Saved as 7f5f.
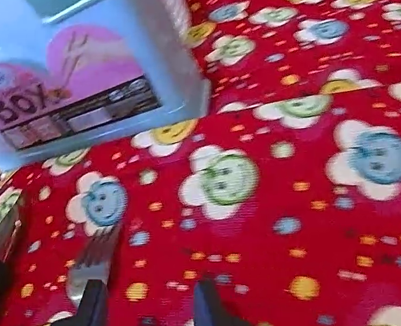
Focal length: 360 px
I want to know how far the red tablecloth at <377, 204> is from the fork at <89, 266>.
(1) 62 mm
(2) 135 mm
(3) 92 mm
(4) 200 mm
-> 2
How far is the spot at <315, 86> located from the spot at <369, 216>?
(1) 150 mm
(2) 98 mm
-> 2
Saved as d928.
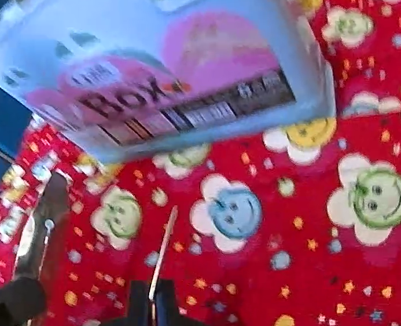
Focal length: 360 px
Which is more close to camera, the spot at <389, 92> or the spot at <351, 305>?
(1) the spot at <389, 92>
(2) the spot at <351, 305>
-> 2
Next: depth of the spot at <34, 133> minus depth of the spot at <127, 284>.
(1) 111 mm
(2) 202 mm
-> 2
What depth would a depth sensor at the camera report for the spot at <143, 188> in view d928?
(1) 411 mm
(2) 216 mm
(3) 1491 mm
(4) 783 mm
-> 2
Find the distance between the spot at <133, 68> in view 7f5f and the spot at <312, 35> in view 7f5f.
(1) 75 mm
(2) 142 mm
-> 2
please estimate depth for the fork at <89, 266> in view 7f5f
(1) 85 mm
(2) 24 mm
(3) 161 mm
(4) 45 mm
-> 3
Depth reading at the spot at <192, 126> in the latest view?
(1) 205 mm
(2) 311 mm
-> 1
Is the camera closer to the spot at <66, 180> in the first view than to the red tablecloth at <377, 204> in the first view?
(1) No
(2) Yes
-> 1
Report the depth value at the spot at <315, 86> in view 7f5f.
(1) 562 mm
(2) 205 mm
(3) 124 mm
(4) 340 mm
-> 2
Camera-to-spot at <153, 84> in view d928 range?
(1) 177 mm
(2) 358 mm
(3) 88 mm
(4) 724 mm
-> 1
